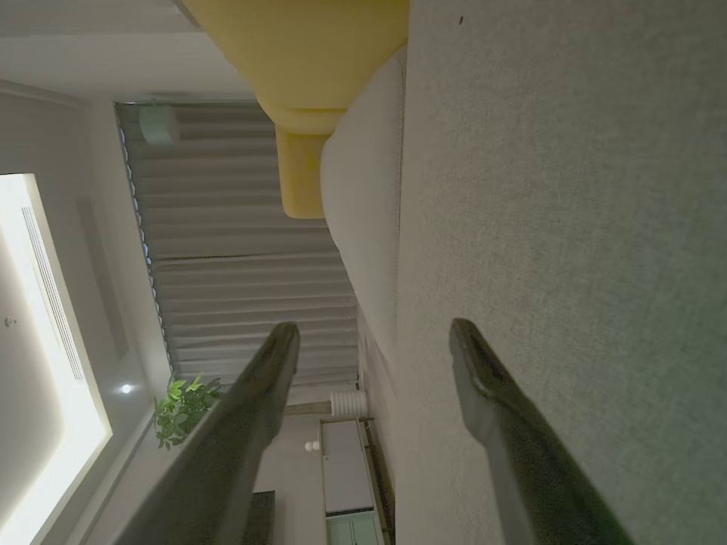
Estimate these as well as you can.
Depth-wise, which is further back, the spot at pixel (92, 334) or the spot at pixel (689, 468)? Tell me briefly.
The spot at pixel (92, 334), I'd say.
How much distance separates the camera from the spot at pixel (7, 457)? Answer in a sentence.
That's 233.7 centimeters.
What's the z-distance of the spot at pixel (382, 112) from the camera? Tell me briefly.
Around 60.0 centimeters.
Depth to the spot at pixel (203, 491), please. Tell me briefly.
Close to 5.9 centimeters.
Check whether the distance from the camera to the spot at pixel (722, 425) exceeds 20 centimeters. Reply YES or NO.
NO
